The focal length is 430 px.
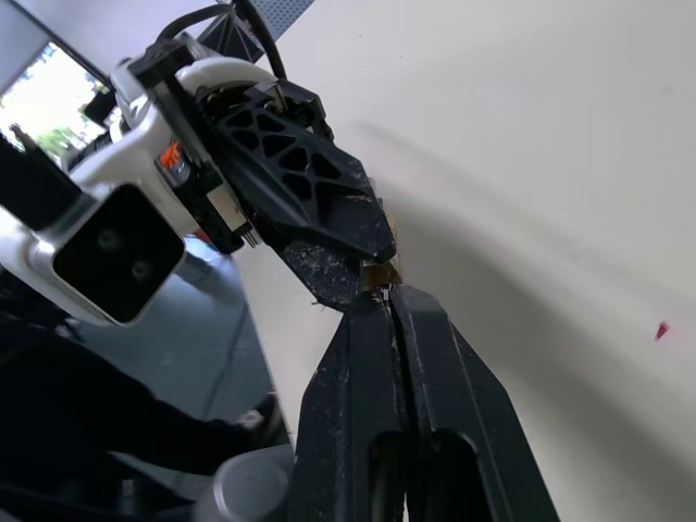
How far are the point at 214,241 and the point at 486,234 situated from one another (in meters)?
0.136

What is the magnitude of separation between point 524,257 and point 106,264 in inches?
6.83

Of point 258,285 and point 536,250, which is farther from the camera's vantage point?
point 258,285

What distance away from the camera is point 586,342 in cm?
16.4

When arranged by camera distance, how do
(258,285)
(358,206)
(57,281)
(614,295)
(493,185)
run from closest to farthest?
(358,206)
(57,281)
(614,295)
(493,185)
(258,285)

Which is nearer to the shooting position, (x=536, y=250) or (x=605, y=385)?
(x=605, y=385)

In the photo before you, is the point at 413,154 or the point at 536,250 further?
the point at 413,154

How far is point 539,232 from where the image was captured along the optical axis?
20.2cm

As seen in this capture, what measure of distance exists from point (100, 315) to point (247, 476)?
0.970 feet

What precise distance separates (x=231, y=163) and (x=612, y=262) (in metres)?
0.154

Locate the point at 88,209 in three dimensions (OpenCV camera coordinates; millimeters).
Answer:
(-83, -17, 137)

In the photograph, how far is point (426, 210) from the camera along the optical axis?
0.254 m

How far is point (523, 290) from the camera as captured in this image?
0.191 m

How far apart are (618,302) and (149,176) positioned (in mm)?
181

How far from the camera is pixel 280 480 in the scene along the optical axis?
0.374m

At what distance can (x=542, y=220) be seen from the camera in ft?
0.671

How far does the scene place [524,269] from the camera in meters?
0.196

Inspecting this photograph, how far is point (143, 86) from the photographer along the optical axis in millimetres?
118

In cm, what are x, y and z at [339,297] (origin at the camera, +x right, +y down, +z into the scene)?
(-0.1, 1.0, 12.1)

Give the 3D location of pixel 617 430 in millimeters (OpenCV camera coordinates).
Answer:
(91, 57, 142)

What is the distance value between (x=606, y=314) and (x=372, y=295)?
12.4 cm

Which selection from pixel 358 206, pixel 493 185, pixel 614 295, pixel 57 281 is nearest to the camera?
pixel 358 206

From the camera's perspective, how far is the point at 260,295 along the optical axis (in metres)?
0.318
